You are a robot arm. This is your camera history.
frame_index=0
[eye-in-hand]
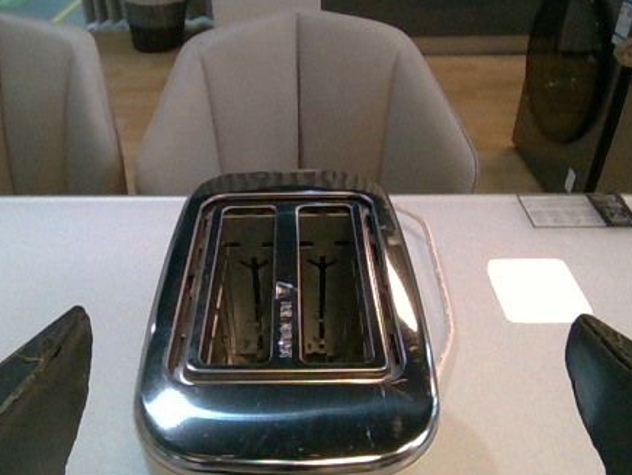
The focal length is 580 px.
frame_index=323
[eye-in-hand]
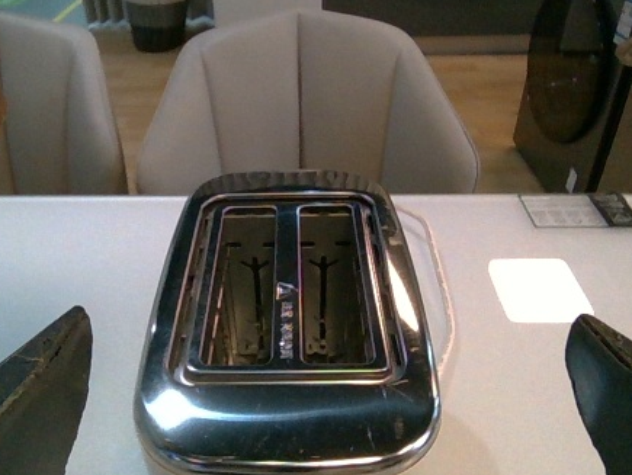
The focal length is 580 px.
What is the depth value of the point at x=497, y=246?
Around 701 mm
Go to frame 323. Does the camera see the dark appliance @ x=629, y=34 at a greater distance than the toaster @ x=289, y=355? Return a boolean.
True
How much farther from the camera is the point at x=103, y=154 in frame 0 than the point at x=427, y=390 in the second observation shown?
573 mm
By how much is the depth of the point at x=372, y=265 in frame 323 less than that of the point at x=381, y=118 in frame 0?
539 mm
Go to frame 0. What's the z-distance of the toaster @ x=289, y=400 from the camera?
Around 278 mm
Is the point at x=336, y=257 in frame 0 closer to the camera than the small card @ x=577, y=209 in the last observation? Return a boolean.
True
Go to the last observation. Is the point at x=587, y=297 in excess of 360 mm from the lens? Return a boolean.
True
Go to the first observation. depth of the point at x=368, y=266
Around 365 mm
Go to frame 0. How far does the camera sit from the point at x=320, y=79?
Around 899 mm
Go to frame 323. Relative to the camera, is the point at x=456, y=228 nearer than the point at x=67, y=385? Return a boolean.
False
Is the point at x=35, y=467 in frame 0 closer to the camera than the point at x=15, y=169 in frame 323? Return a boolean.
True
